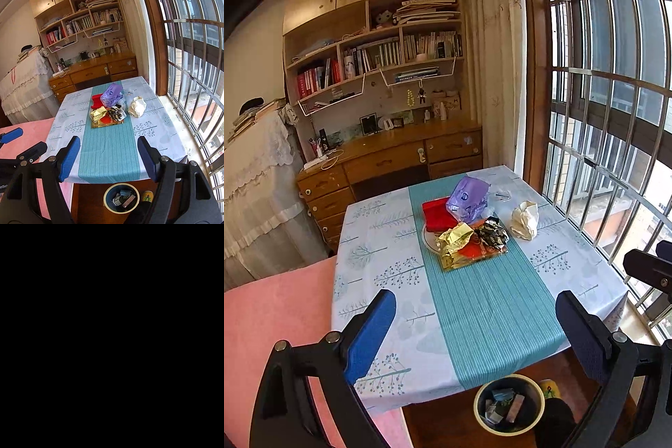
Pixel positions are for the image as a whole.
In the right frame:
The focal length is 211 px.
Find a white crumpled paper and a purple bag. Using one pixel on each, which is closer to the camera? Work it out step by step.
White crumpled paper: pixel (525, 221), depth ≈ 54.8 cm
Purple bag: pixel (467, 201), depth ≈ 62.8 cm
Compare the depths: 54.8 < 62.8
Closer to the camera: white crumpled paper
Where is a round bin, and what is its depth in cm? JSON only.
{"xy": [510, 403], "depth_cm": 65.2}
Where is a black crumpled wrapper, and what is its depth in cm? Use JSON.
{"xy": [493, 234], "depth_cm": 51.4}
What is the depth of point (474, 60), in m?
0.908
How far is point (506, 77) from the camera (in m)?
0.690
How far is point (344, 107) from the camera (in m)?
1.149
